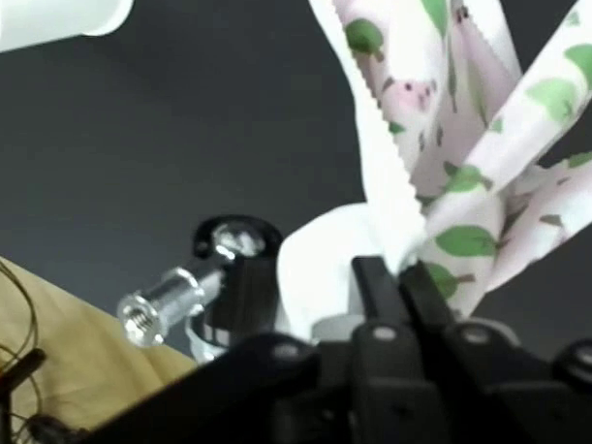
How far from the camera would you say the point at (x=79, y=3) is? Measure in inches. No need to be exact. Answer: 17 in
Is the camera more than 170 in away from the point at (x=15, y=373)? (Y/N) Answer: N
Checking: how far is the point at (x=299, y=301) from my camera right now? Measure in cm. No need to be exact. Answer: 18 cm
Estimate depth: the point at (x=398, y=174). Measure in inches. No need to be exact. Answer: 7 in
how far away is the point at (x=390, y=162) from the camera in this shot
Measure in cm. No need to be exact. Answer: 17 cm
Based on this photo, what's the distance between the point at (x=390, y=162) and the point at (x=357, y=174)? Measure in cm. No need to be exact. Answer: 29 cm
